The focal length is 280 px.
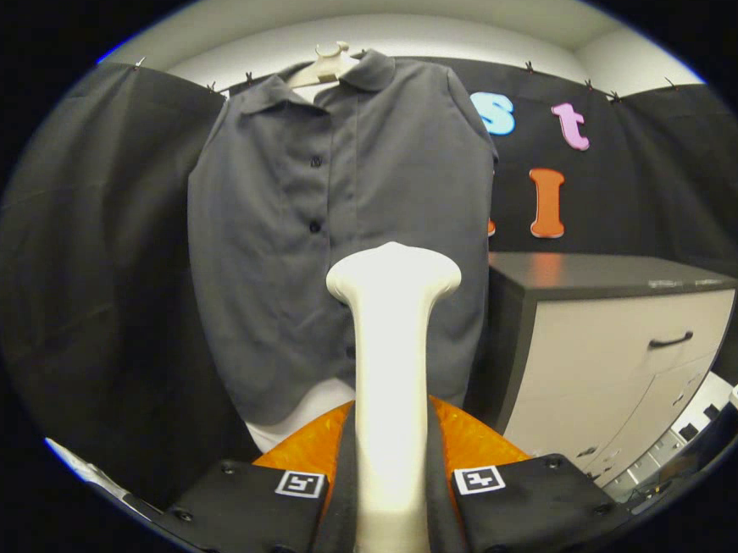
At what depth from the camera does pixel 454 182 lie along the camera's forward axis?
313 mm

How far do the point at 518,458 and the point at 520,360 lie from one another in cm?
21.4

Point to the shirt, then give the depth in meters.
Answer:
[281,253], 0.347 meters

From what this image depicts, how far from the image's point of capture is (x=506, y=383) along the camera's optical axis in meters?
0.262

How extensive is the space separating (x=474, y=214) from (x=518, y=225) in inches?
33.28

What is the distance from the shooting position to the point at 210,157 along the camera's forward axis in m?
0.349

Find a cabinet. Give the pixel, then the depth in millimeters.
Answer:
(603,339), 237 millimeters

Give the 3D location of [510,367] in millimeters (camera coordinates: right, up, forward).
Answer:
(152, -112, 258)

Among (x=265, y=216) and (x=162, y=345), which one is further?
(x=162, y=345)

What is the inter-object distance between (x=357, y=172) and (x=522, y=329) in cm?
28.4

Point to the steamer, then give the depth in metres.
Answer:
[391,355], 0.124 metres

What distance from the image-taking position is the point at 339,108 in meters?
0.331

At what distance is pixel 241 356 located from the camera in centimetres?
35.3

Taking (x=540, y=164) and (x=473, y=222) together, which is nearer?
(x=473, y=222)

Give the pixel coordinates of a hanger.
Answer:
(324,63)

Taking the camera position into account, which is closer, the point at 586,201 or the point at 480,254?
the point at 480,254

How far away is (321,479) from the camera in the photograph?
62 mm

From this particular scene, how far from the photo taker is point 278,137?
340 mm

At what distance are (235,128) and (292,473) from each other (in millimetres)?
488

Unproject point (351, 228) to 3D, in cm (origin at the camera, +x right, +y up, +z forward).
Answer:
(-2.2, 6.7, 33.1)

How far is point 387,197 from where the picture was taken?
1.061 ft
